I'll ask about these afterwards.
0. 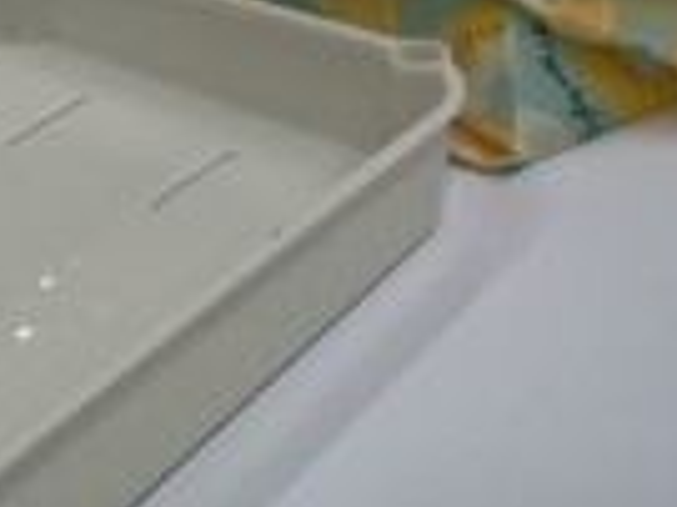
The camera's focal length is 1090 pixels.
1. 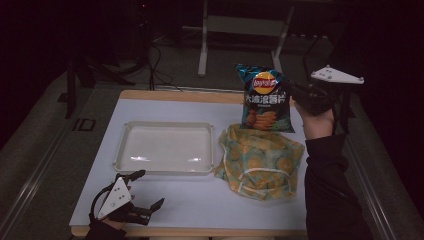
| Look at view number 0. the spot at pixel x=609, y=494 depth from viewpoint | 22.1 cm. |
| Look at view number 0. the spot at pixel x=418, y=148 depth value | 25.6 cm. |
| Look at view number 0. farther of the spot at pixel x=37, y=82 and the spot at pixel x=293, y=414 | The spot at pixel x=37, y=82. |
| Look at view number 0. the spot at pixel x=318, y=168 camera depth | 31.2 cm. |
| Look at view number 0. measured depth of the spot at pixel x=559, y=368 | 24.9 cm. |
